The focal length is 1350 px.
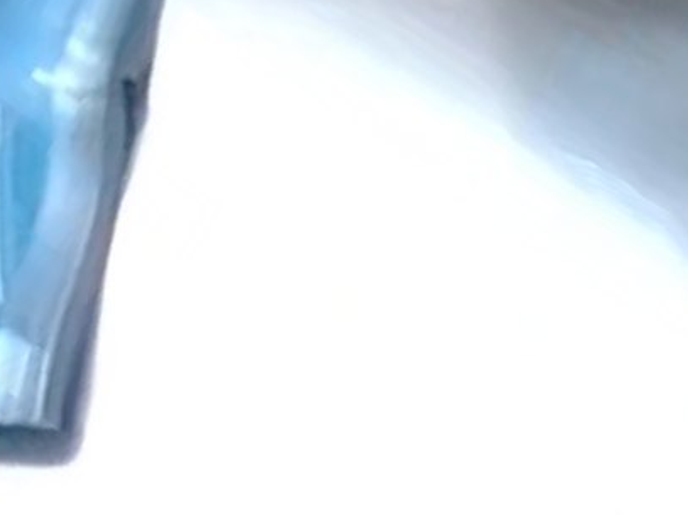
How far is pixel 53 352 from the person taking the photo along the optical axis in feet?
0.92

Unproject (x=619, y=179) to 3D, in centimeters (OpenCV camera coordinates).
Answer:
(12.6, -3.6, 60.9)

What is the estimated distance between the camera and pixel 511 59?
588mm

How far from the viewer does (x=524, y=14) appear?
568 mm

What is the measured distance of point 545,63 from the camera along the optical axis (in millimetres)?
582

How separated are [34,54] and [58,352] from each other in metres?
0.06

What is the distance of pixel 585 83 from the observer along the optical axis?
582 millimetres

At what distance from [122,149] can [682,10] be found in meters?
0.33

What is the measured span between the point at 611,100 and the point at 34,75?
350mm

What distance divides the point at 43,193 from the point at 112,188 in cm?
1.8

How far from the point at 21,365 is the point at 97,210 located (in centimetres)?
3.9

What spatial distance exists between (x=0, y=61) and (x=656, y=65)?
0.36 metres

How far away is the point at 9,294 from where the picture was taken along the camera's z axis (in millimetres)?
279

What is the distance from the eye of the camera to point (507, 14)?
22.47 inches

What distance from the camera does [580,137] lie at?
602mm

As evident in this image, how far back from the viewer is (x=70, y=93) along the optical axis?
0.29 meters

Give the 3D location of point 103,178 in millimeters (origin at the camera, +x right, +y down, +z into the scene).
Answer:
(-51, -17, 300)

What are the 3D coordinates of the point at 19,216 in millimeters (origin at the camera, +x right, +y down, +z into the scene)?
(-65, -8, 286)
